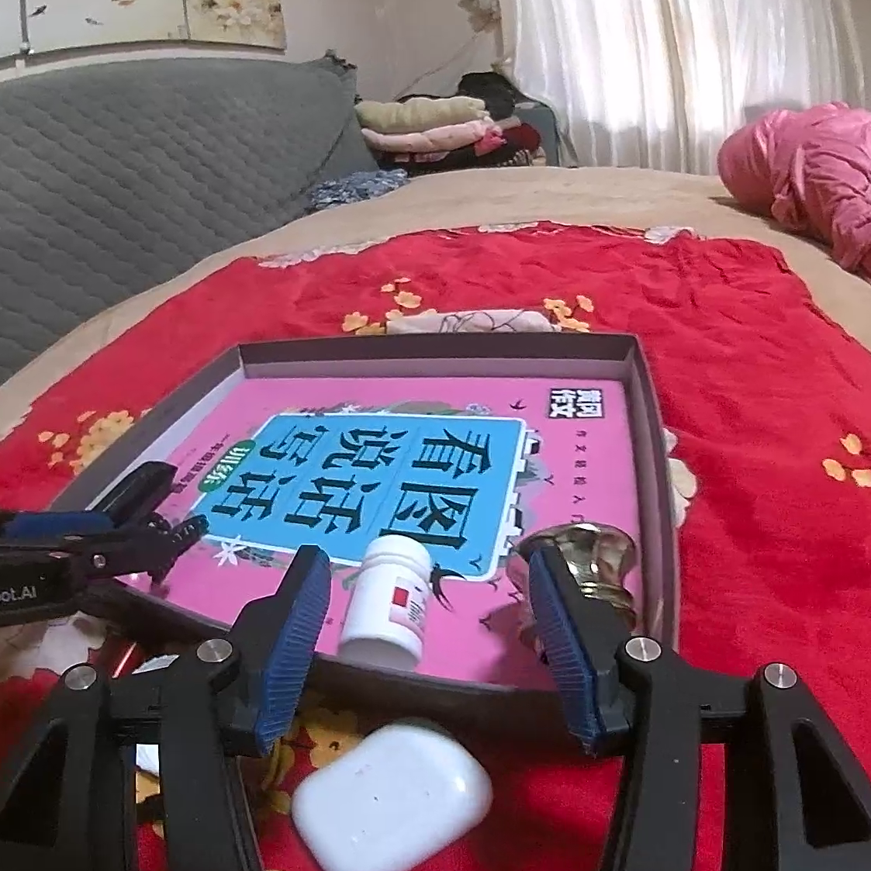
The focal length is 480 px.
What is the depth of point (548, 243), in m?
0.546
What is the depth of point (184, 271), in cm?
90.5
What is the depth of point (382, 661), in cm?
13.3
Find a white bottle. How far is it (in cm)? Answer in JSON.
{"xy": [384, 627], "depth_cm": 13.3}
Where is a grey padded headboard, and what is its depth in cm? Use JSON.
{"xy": [60, 192], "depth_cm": 59.3}
